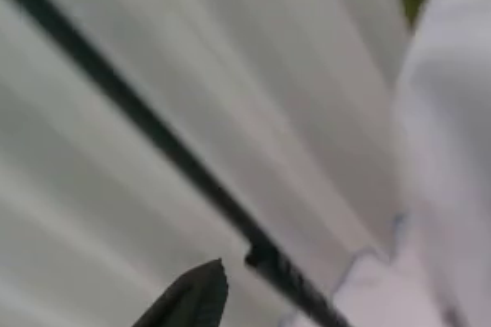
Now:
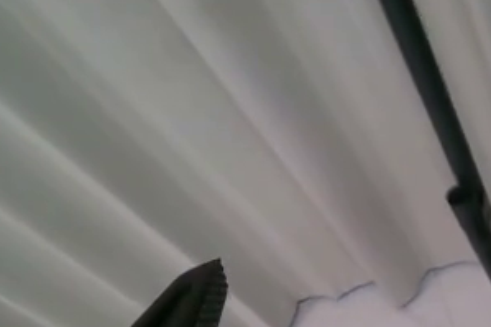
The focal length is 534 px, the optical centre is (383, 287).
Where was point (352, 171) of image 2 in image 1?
[178, 249]
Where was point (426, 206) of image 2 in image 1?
hidden
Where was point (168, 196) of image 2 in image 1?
out of view
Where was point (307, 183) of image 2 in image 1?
[135, 271]
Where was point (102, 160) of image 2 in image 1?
out of view
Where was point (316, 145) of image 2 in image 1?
[133, 233]
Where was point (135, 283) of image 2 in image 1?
out of view
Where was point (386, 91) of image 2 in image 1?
hidden
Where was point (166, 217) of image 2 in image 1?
out of view
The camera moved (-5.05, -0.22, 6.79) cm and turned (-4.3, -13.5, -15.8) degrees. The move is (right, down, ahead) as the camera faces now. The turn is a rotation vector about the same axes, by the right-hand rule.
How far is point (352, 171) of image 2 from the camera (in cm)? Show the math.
Match in image 1: (178, 249)
Lens distortion: small
With the camera's turn undone = (178, 249) rotated by (4.3, 13.5, 15.8) degrees = (332, 177)
Disparity in x = 332 - 352 = -20 px
Pixels from centre = 332 - 383 = -51 px
Depth = (focal length * move right - pixels from centre * move ahead) / disparity = (534 * (-5.05) - (-51) * 6.79) / (-20) = (-2696.7 - (-346.29)) / (-20) = -2350.41 / (-20) = 117.5 cm
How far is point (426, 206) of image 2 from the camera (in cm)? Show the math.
Match in image 1: hidden, so can't triangulate
Estimated depth ≈ 127.2 cm
